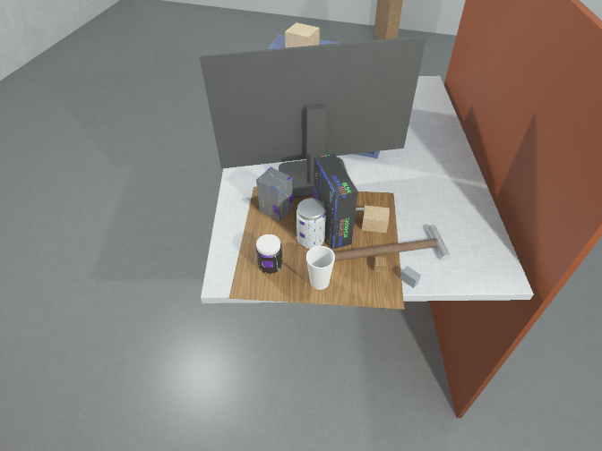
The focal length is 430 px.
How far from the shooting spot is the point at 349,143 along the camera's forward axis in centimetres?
133.8

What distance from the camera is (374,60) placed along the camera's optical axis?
3.759ft

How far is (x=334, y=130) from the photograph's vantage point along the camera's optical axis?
129.1 cm

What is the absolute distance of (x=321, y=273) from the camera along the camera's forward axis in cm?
106.4

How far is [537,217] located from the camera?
1152 millimetres

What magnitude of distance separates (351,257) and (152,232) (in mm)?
1643

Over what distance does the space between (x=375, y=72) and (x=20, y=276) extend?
2.136 meters

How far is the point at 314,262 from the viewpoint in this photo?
1.125 metres

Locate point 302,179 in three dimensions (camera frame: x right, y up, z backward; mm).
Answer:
(5, 149, -1405)

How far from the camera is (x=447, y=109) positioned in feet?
5.512

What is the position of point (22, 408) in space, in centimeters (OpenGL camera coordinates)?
(-117.5, -77.4, -183.5)

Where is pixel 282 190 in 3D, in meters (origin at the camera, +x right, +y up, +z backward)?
(-0.051, 0.100, -1.221)

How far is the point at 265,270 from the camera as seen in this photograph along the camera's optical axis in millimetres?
1154

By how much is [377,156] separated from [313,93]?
1.271 ft

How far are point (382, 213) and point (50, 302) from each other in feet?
5.957

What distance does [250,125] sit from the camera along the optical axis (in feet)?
4.046

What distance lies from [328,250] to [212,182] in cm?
182.4

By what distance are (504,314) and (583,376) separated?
0.904 meters

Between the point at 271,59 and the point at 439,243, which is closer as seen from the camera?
the point at 271,59
